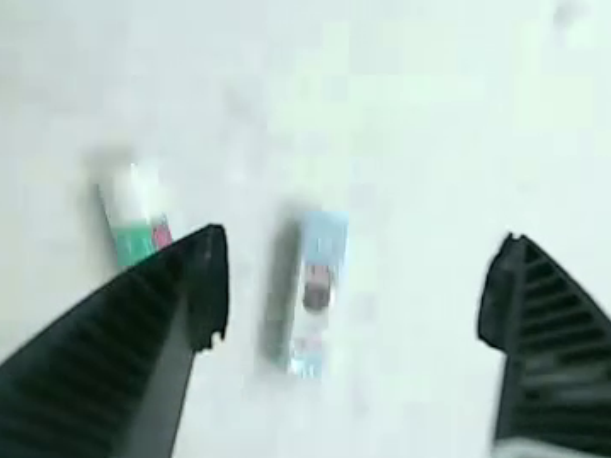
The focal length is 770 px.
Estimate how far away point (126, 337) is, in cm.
10.3
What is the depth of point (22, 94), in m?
0.332
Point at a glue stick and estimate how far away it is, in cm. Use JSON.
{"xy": [131, 213], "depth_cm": 33.4}
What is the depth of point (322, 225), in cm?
35.6
